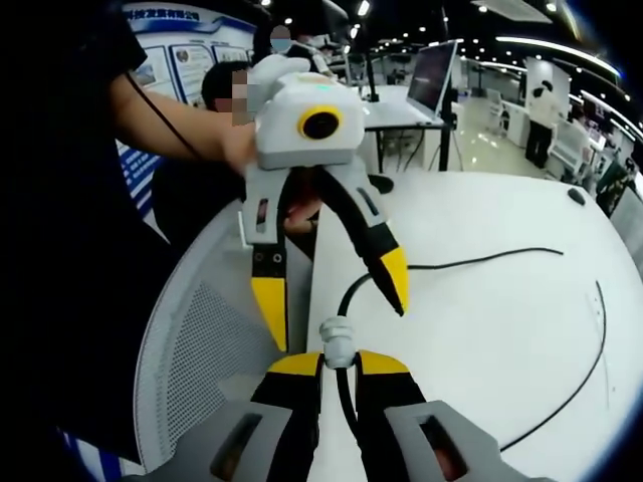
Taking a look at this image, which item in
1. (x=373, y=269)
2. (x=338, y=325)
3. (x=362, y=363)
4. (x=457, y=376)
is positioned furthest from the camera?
(x=457, y=376)

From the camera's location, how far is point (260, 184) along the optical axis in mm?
140

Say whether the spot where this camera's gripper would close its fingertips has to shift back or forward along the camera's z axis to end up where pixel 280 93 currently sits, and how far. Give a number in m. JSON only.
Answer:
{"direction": "back", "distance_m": 0.032}

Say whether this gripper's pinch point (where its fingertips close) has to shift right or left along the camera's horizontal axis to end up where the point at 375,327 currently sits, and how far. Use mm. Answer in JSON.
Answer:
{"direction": "right", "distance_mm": 57}

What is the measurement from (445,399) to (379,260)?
211 millimetres

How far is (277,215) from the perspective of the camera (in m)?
0.14

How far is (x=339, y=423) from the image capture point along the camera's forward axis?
0.19 metres

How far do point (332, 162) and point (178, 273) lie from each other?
20.2cm

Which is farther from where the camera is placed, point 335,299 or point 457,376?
point 335,299

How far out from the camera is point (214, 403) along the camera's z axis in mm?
167

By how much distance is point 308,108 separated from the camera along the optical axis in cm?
10.1

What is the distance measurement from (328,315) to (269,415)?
10.09 inches

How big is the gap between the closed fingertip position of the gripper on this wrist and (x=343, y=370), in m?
0.02

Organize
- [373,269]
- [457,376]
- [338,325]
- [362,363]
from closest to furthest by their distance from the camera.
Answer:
[362,363]
[338,325]
[373,269]
[457,376]

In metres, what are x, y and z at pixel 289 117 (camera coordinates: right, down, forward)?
(-0.023, -0.076, 0.104)

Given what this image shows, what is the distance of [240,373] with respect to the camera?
21.5 centimetres

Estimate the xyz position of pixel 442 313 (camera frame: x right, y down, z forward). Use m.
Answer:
(0.161, 0.092, 0.267)

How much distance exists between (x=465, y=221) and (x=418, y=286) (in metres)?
0.20

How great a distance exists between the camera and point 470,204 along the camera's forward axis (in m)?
0.41

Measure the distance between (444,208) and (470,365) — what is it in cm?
33.0

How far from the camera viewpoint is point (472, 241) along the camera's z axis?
343mm

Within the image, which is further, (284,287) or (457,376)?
(457,376)

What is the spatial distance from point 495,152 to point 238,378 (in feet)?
12.69

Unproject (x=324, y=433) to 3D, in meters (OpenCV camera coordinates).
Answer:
(-0.008, 0.220, 0.185)

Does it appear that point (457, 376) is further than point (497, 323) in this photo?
No

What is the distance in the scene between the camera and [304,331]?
0.999 feet

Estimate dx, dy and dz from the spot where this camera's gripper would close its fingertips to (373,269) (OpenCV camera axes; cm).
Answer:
(2.7, -4.8, 2.7)
